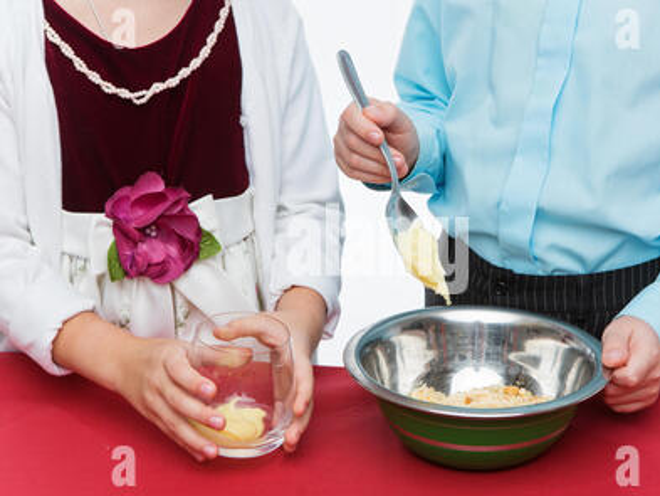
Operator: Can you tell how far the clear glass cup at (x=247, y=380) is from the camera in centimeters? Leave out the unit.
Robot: 96.4
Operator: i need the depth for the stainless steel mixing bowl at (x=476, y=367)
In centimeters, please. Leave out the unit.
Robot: 105.3
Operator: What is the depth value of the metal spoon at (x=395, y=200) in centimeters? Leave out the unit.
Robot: 108.1
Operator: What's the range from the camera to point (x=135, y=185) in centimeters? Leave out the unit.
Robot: 110.9
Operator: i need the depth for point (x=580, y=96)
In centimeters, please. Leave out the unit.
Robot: 110.0
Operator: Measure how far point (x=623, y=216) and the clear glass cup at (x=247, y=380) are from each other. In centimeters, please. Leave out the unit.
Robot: 34.8
